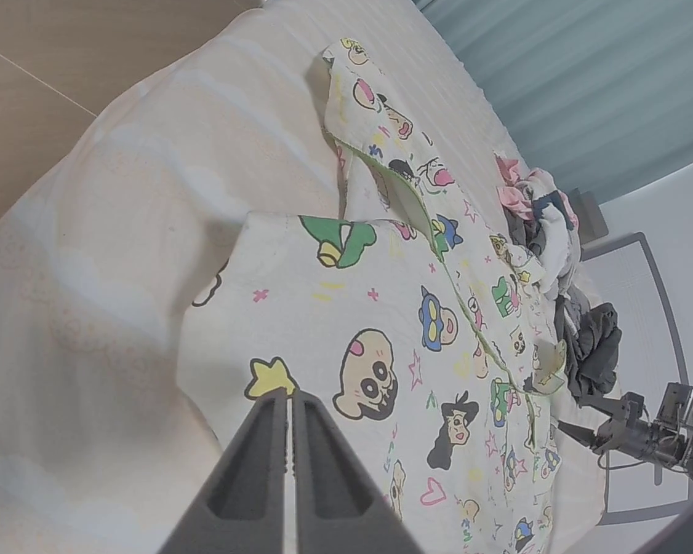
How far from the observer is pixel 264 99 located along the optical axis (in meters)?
0.204

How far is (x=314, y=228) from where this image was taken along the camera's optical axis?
130 mm

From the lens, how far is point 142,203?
123 millimetres

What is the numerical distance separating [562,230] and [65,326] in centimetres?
77.3

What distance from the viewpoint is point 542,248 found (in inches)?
23.18

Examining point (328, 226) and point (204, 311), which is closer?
point (204, 311)

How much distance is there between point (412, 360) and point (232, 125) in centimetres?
18.2

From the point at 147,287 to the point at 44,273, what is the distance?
4.3 centimetres

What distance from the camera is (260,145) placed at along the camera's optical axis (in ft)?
0.615

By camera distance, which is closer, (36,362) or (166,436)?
(36,362)

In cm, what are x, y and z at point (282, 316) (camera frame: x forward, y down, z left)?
(12.6, 1.6, 2.5)

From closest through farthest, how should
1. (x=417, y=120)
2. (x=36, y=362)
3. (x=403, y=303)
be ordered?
(x=36, y=362), (x=403, y=303), (x=417, y=120)

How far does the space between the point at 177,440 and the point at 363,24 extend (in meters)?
0.568

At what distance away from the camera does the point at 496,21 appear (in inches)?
40.48

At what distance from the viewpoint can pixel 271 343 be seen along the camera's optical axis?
0.392ft

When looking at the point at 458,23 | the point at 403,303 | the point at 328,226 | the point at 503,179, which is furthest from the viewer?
the point at 458,23

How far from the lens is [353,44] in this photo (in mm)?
322

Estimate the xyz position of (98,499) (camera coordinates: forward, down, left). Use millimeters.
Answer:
(81, 84, 82)

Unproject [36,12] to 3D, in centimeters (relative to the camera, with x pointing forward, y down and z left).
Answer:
(34.2, -58.1, 67.8)

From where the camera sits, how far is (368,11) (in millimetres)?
475

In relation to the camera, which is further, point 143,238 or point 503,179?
point 503,179

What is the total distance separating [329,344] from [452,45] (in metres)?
1.507

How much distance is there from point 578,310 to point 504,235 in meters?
0.489
